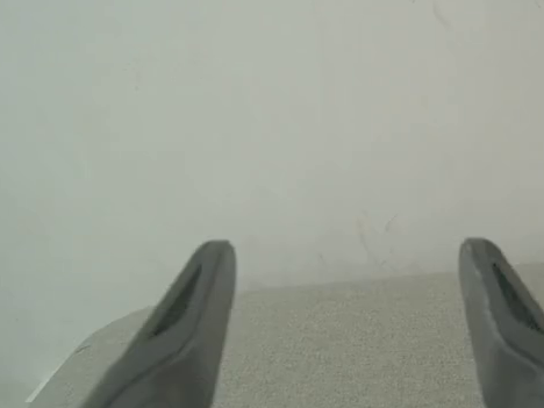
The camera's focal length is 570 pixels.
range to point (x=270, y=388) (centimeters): 43.1
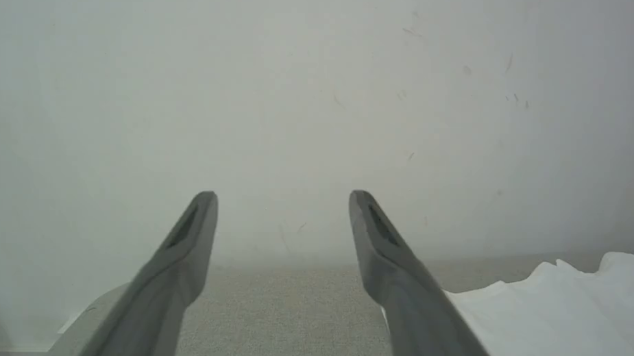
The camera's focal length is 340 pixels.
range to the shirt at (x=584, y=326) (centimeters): 33.5
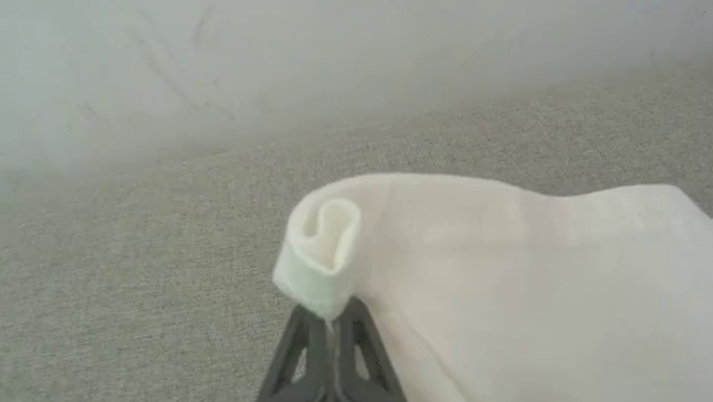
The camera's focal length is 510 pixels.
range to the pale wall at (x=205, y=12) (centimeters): 28.8
